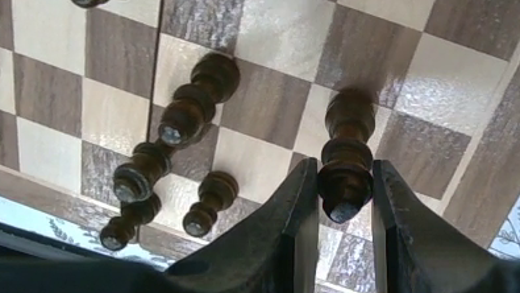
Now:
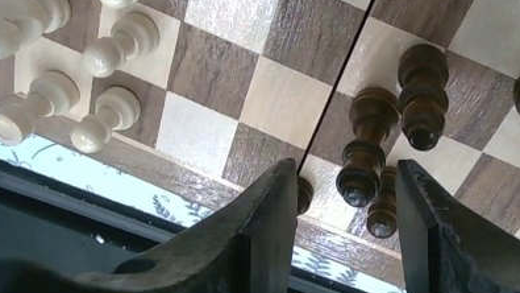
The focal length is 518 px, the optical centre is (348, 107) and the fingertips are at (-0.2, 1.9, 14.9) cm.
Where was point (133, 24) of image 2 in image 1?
out of view
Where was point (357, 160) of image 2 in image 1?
[136, 162]
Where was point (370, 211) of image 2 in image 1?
[188, 212]
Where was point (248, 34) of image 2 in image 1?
[69, 59]
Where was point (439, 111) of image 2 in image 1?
[193, 111]
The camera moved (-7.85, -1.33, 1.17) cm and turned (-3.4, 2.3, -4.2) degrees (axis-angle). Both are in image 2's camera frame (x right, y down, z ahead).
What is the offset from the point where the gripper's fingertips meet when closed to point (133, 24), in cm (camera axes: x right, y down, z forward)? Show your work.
Match in image 1: out of view, so can't triangulate
Depth by eye: about 17.7 cm
Right of the camera = (x - centre x) * depth / focal length = (133 - 348) * 17.7 / 518 = -7.3 cm
Down from the camera = (y - centre y) * depth / focal length = (24 - 107) * 17.7 / 518 = -2.8 cm
Offset = (right, down, depth) - fingertips = (-7.3, -2.8, 17.7) - (-0.2, 1.9, 14.9) = (-7.1, -4.7, 2.8) cm
Is that point where the fingertips would close? no
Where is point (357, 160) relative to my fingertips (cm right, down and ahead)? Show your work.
Match in image 1: (136, 162)
Lens distortion: small
With the camera's turn undone = (136, 162) rotated by (3.4, -2.3, 4.2) degrees = (110, 115)
Disparity in x = 110 - 357 = -247 px
Pixels from centre = 110 - 348 = -238 px
Depth = (focal length * move right - pixels from centre * move ahead) / disparity = (518 * (-7.85) - (-238) * 1.17) / (-247) = (-4066.3 - (-278.46)) / (-247) = -3787.84 / (-247) = 15.3 cm
Right of the camera = (x - centre x) * depth / focal length = (357 - 348) * 15.3 / 518 = 0.3 cm
Down from the camera = (y - centre y) * depth / focal length = (160 - 107) * 15.3 / 518 = 1.6 cm
Offset = (right, down, depth) - fingertips = (0.3, 1.6, 15.3) - (-0.2, 1.9, 14.9) = (0.5, -0.3, 0.4) cm
Is that point where the fingertips would close? maybe
